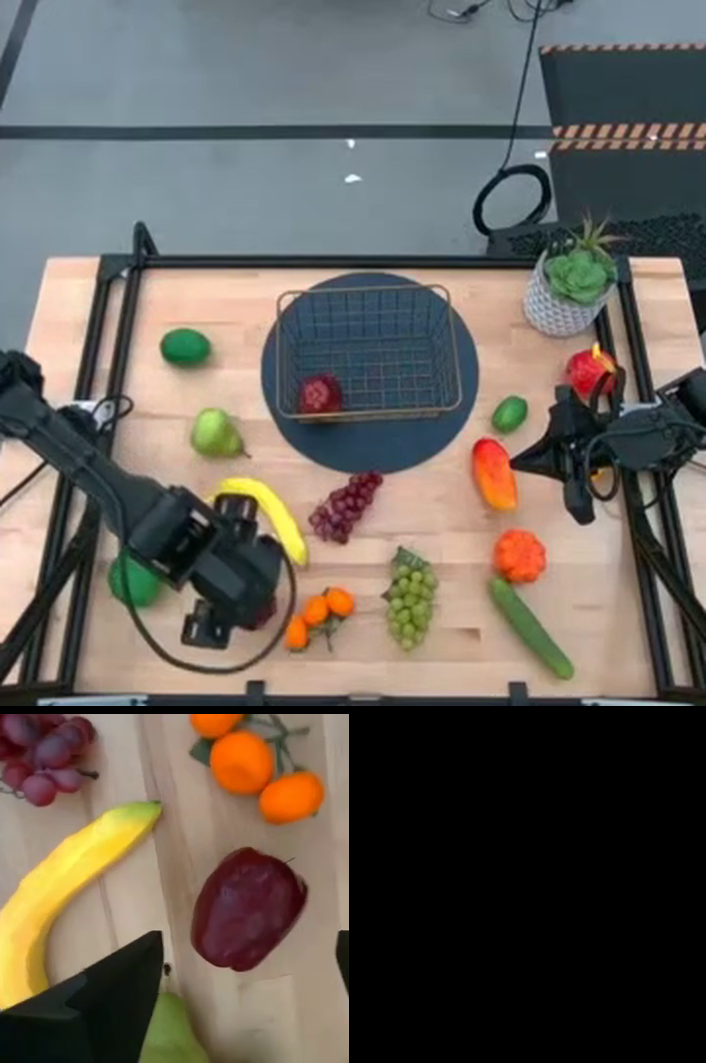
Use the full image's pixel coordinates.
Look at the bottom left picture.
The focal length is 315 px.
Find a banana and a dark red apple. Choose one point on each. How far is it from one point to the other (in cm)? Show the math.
Banana: at (42, 900), depth: about 20.7 cm
Dark red apple: at (247, 909), depth: about 19.2 cm
Difference in the image plane: about 13.5 cm
Depth difference = 20.7 - 19.2 = 1.5 cm
Distance = sqrt(difference in the image plane^2 + depth difference^2) = sqrt(13.5^2 + 1.5^2) = 13.6 cm
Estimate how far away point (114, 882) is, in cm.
24.0
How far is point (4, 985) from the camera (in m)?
0.215
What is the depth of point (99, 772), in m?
0.229
